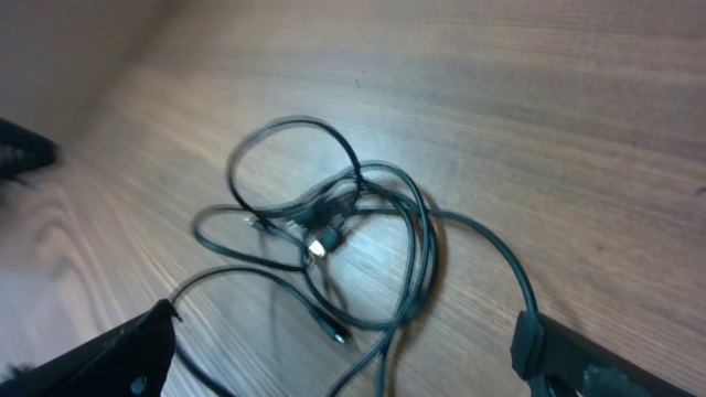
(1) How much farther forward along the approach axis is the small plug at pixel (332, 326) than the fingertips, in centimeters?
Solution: roughly 14.0 centimeters
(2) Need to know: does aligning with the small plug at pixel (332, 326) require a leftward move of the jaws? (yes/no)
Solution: yes
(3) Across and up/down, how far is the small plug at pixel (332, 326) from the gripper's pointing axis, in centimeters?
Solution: left 1.4 centimeters and down 13.7 centimeters
